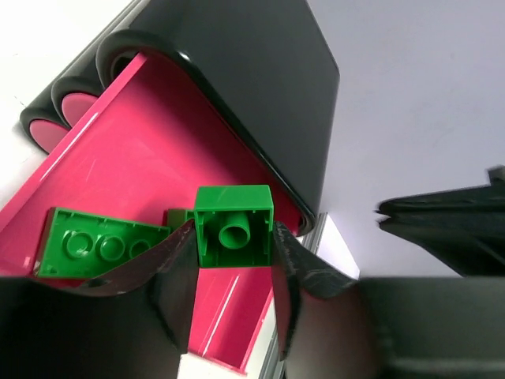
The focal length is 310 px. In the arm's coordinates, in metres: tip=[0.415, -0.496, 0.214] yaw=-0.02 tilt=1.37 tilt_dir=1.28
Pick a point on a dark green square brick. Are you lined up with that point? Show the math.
Dark green square brick: at (234, 223)
Where the gripper would land, going straight down: (235, 227)
Error right in the image ≈ -0.017 m
Error up in the image ≈ -0.004 m
Image right, in the arm's axes = (cos(yaw), sin(yaw)) = (cos(-0.02), sin(-0.02)) = (1.000, -0.020)
Image up, in the arm's axes = (-sin(yaw), cos(yaw)) = (0.020, 1.000)
Move = error right · image right + error up · image up = -0.017 · (1.000, -0.020) + (-0.004) · (0.020, 1.000) = (-0.017, -0.004) m
New position = tip + move = (0.415, -0.496) + (-0.017, -0.004) = (0.398, -0.500) m
Distance to move = √((-0.017)² + (-0.004)²) = 0.017 m
Lined up (within 0.02 m)? 0.017 < 0.02, so yes
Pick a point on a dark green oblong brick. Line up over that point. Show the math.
Dark green oblong brick: at (99, 245)
Where the gripper would land, going straight down: (235, 227)
Error right in the image ≈ -0.037 m
Error up in the image ≈ -0.009 m
Image right, in the arm's axes = (cos(yaw), sin(yaw)) = (cos(-0.02), sin(-0.02)) = (1.000, -0.020)
Image up, in the arm's axes = (-sin(yaw), cos(yaw)) = (0.020, 1.000)
Move = error right · image right + error up · image up = -0.037 · (1.000, -0.020) + (-0.009) · (0.020, 1.000) = (-0.037, -0.008) m
New position = tip + move = (0.415, -0.496) + (-0.037, -0.008) = (0.378, -0.504) m
Distance to move = √((-0.037)² + (-0.008)²) = 0.038 m
Already lined up (within 0.02 m)? 0.038 ≥ 0.02, so no
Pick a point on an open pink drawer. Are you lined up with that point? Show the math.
Open pink drawer: at (134, 150)
Where the gripper would land, going straight down: (235, 227)
Error right in the image ≈ -0.025 m
Error up in the image ≈ 0.050 m
Image right, in the arm's axes = (cos(yaw), sin(yaw)) = (cos(-0.02), sin(-0.02)) = (1.000, -0.020)
Image up, in the arm's axes = (-sin(yaw), cos(yaw)) = (0.020, 1.000)
Move = error right · image right + error up · image up = -0.025 · (1.000, -0.020) + 0.050 · (0.020, 1.000) = (-0.024, 0.051) m
New position = tip + move = (0.415, -0.496) + (-0.024, 0.051) = (0.391, -0.445) m
Distance to move = √((-0.024)² + 0.051²) = 0.056 m
Lined up (within 0.02 m)? 0.056 ≥ 0.02, so no
